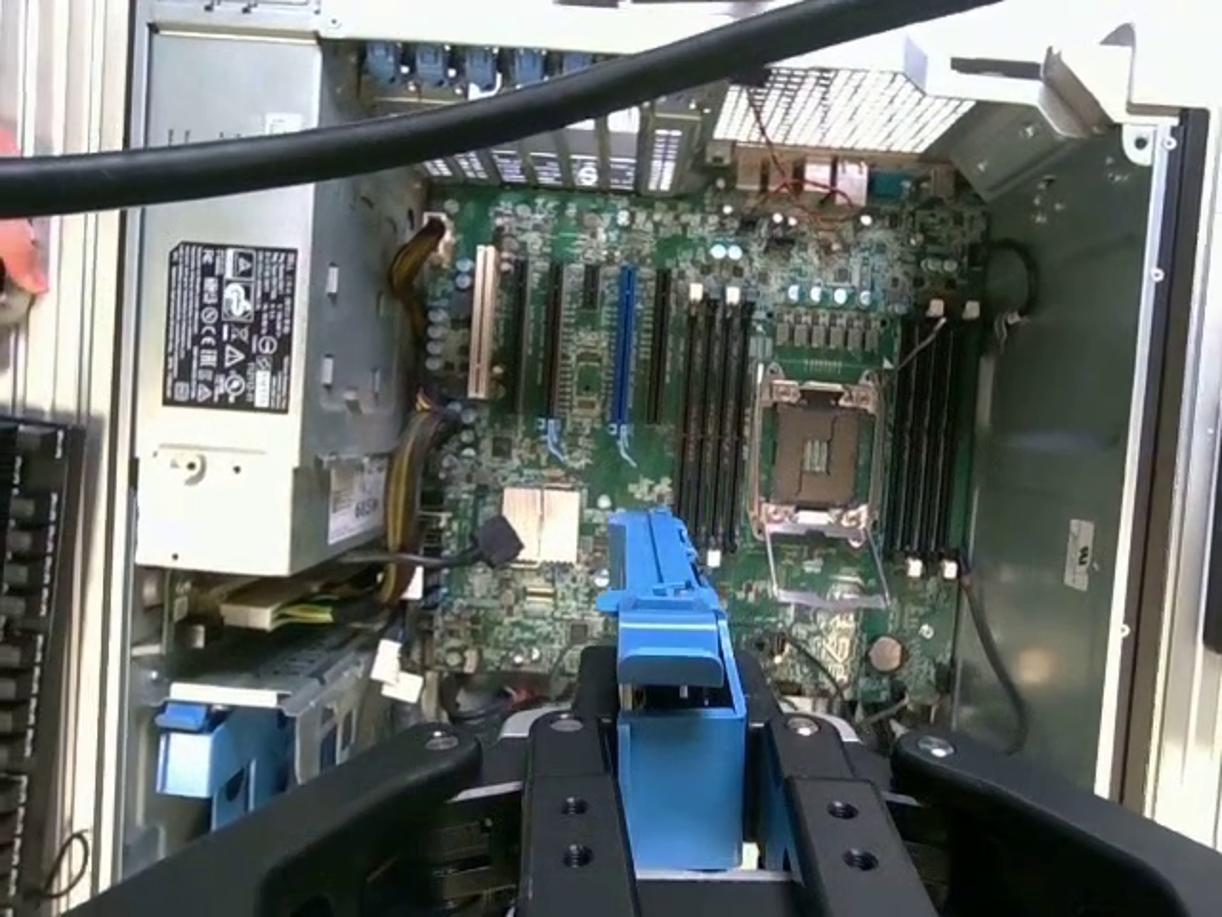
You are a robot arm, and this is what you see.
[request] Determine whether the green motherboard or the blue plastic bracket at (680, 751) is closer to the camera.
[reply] It's the blue plastic bracket.
